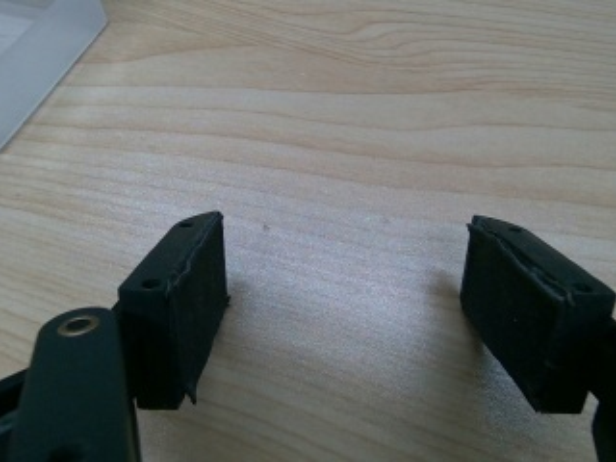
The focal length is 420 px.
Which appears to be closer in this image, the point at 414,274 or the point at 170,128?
the point at 414,274

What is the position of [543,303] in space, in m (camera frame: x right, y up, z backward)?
(0.038, -0.012, -0.067)

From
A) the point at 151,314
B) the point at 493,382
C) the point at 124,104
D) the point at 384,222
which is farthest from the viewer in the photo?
the point at 124,104

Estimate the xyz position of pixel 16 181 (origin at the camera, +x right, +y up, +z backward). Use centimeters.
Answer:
(-8.7, 1.5, -12.5)

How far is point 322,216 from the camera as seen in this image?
4.72 inches

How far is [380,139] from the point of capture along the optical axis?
134 millimetres

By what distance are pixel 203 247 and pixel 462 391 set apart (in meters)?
0.068

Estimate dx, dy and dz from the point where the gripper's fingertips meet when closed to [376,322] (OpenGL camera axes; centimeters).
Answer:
(0.8, -1.7, 0.7)

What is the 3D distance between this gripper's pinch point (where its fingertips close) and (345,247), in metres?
0.004

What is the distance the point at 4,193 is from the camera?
0.123 meters

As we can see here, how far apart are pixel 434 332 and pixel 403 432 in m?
0.025

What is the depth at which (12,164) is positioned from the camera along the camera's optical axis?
5.04 inches

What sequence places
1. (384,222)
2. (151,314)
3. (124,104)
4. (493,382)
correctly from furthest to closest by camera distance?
(124,104) > (384,222) > (493,382) > (151,314)

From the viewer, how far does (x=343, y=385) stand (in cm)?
9.8

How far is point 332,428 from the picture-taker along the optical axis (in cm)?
9.4

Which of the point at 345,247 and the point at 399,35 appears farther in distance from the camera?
the point at 399,35

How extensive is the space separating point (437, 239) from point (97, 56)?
135mm

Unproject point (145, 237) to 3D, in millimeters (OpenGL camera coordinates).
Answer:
(-45, -2, -116)

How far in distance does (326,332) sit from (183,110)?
3.43 inches

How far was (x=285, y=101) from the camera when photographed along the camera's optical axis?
14.1 centimetres

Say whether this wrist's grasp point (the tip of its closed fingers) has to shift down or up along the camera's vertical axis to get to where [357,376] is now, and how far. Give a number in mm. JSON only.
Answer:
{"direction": "down", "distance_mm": 28}

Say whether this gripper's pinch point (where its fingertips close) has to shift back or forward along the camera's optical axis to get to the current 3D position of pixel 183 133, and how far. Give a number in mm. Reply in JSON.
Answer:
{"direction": "forward", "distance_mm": 22}

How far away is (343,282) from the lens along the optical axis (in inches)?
4.34

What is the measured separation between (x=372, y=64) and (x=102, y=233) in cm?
10.6

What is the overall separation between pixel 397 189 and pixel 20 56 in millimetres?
123

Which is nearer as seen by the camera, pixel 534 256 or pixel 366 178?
pixel 534 256

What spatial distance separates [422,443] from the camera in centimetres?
9.2
